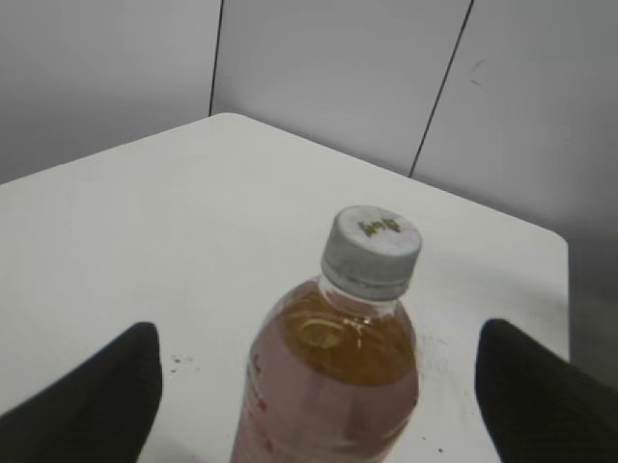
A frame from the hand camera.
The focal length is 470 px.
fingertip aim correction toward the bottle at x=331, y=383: 0.004 metres right, then 0.028 metres down.
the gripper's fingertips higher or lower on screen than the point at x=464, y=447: Higher.
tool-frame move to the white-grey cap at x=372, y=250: 0.016 metres right, then 0.015 metres up, then 0.031 metres forward.
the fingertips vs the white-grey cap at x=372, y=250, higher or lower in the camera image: Lower.
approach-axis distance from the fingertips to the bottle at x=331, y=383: 0.022 metres.
